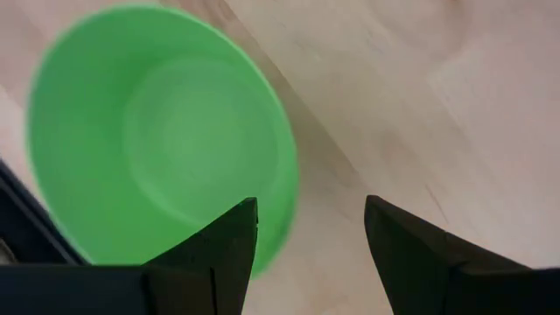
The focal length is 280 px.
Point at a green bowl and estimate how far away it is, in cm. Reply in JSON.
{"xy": [160, 139], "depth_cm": 15.1}
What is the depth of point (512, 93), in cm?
11.2
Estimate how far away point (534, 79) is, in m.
0.109
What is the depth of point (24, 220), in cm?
18.9
